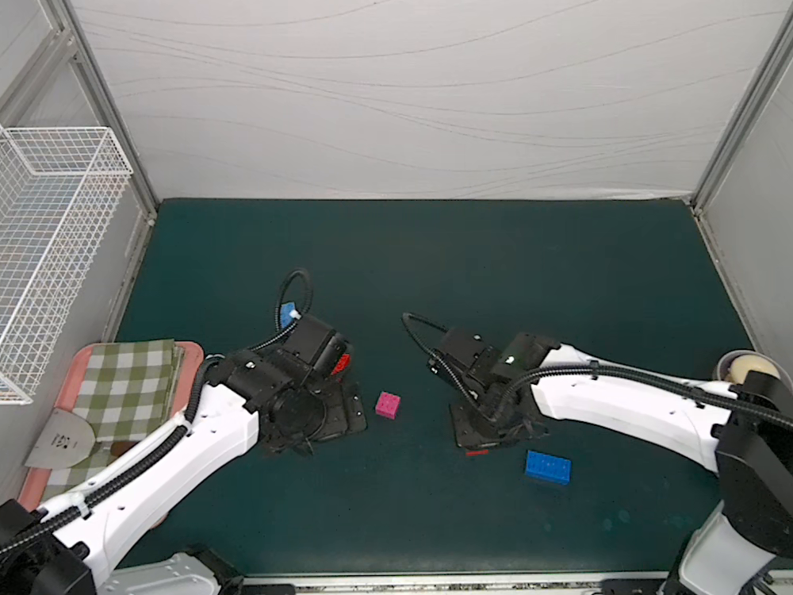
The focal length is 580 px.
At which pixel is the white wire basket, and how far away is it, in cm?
(31, 211), 77.8 cm
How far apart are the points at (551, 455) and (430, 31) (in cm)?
70.6
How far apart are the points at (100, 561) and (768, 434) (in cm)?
55.1
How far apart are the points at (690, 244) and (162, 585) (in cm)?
109.0
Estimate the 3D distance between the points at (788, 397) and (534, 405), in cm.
22.3
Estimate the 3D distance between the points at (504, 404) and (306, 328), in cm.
23.2
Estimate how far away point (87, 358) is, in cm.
98.1
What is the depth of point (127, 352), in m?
0.984
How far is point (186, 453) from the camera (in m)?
0.495
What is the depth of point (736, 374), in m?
0.915
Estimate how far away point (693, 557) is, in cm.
62.2
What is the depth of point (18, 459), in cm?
83.7
